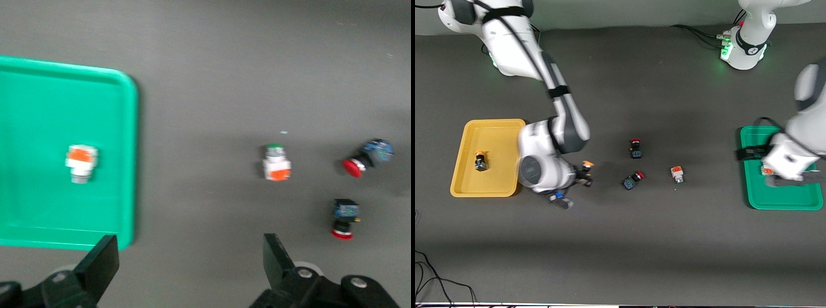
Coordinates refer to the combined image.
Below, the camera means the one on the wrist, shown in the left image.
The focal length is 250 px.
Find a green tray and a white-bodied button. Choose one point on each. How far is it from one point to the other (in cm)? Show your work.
Green tray: at (125, 160), depth ≈ 42.2 cm
White-bodied button: at (81, 163), depth ≈ 41.7 cm
Offset across the image ≈ 7.4 cm
Depth offset = 42.2 - 41.7 = 0.5 cm
Straight-line distance = √(offset across the image² + depth offset²) = √(7.4² + 0.5²) = 7.4 cm
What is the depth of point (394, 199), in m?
0.50
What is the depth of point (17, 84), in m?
0.40
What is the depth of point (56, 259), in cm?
50.3
